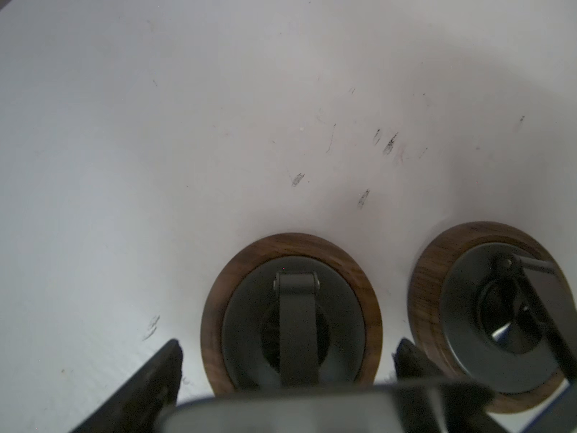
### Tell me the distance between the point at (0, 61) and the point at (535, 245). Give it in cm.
32.8

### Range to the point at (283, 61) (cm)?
15.2

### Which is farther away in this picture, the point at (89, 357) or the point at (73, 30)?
point at (73, 30)

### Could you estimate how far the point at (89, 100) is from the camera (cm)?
14.0

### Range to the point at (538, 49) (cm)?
16.7

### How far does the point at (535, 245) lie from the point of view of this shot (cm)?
14.1

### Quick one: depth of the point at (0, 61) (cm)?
13.9

